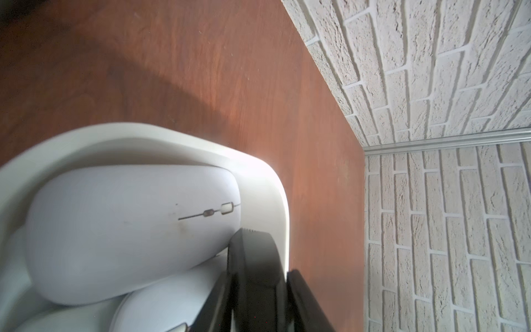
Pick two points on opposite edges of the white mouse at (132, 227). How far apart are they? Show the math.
Physical size: about 5.5 cm
Opposite edges: (127, 165), (138, 288)
Size in the image = sqrt((138 - 127)^2 + (288 - 165)^2) = 123 px
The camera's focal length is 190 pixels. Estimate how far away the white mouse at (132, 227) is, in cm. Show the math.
Distance from the camera = focal length * physical size / size in the image = 190 * 5.5 / 123 = 8.5 cm
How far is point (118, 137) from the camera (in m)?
0.071
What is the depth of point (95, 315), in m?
0.090
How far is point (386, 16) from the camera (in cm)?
33.5
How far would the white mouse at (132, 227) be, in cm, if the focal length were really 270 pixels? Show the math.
Distance from the camera = focal length * physical size / size in the image = 270 * 5.5 / 123 = 12.1 cm
